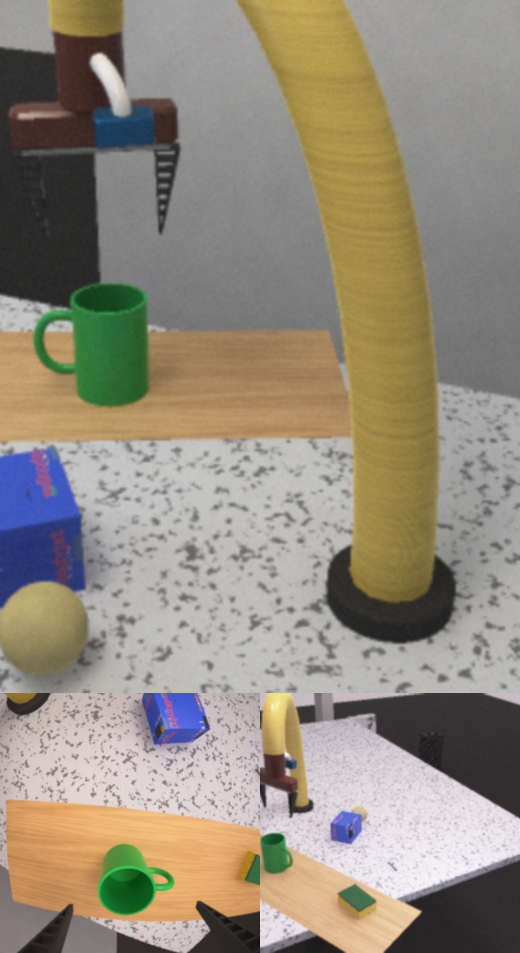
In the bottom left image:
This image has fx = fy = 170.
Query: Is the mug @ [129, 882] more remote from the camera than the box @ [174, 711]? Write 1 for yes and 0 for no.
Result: 1
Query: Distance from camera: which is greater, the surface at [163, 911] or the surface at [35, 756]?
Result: From the camera's viewpoint, the farther of the surface at [163, 911] and the surface at [35, 756] is the surface at [163, 911].
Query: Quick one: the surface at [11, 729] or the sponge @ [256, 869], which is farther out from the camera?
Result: In terms of distance to the camera, between the sponge @ [256, 869] and the surface at [11, 729] the larger belongs to the sponge @ [256, 869].
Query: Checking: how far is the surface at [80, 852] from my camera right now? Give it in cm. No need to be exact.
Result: Measured from the camera, the surface at [80, 852] is 27 cm away.
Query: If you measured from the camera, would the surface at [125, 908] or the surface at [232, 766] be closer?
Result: For the surface at [125, 908] versus the surface at [232, 766], closer to the camera is the surface at [125, 908].
